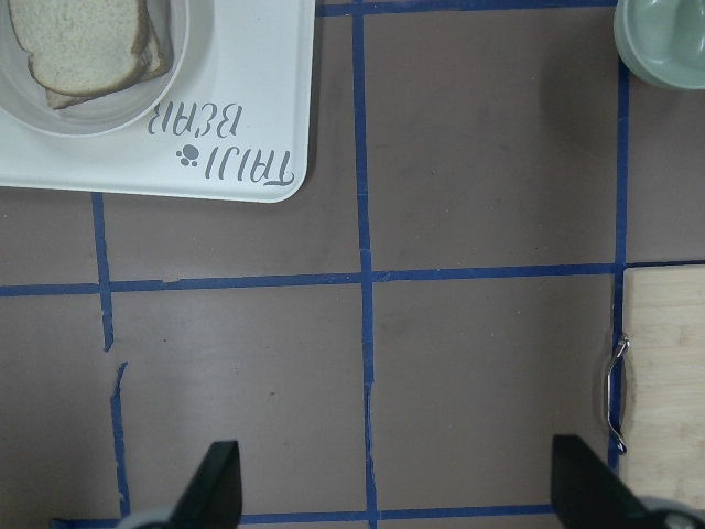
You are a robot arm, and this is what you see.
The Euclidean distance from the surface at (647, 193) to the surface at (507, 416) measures 24.6 centimetres.
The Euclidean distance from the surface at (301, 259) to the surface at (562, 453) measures 36.1 centimetres.
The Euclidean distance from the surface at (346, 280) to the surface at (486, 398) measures 17.7 centimetres.
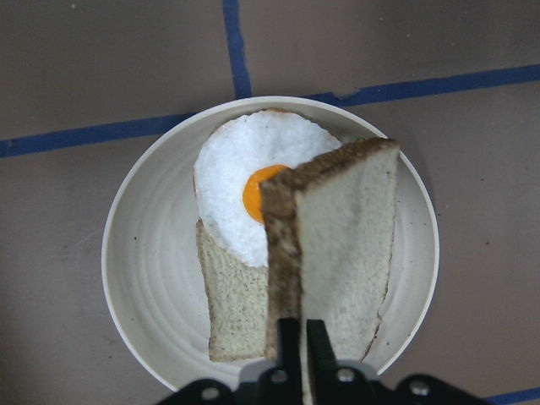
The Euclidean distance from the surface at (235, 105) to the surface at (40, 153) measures 12.3 centimetres.
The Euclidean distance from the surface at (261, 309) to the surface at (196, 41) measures 16.5 centimetres.
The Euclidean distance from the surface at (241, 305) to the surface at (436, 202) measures 14.4 centimetres.
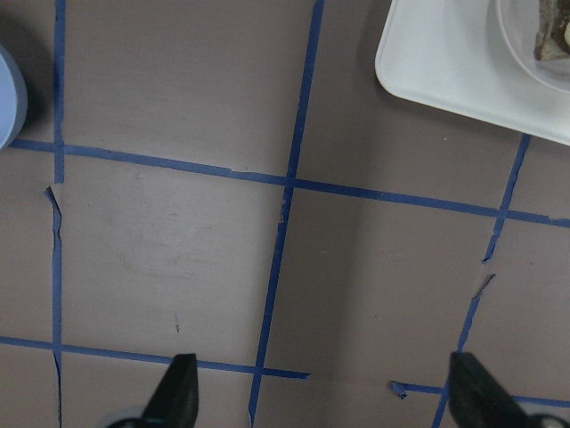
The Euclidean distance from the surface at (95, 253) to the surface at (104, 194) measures 6.9 centimetres.
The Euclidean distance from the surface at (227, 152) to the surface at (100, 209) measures 15.1 centimetres.
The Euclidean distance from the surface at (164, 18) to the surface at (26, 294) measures 33.9 centimetres.
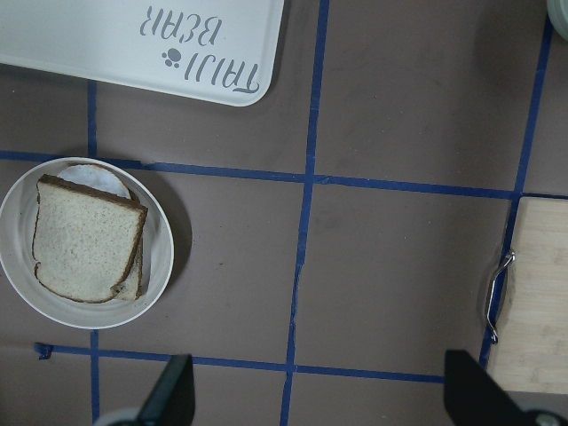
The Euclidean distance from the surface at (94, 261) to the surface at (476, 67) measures 46.5 centimetres.
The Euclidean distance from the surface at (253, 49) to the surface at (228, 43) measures 2.7 centimetres.
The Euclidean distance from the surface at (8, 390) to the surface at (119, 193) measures 31.7 centimetres.
